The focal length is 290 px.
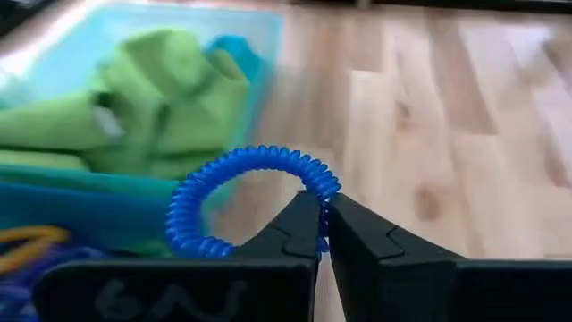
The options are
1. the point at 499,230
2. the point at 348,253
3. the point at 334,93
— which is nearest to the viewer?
the point at 348,253

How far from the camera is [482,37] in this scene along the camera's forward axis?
1.286 ft

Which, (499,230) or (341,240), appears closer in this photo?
(341,240)

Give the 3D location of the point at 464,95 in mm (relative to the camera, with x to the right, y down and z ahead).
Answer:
(200, -79, 326)

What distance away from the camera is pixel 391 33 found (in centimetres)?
39.9

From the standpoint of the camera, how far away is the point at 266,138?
0.957 feet

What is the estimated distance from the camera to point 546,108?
31.1cm

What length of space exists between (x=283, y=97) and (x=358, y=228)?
10.73 inches

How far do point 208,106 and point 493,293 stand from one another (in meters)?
0.243

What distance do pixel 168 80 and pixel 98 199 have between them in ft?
0.366

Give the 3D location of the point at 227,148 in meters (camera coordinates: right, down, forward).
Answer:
(-0.051, -0.014, 0.245)

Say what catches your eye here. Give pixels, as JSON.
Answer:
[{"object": "blue coiled ring", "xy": [241, 201]}]

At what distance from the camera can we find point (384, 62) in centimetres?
36.2

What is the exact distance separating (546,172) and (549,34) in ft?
0.840

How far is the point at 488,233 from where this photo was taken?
22.7 centimetres

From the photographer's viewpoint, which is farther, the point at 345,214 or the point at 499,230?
the point at 499,230

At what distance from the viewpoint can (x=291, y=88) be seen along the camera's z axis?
13.23 inches

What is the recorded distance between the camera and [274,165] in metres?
0.103
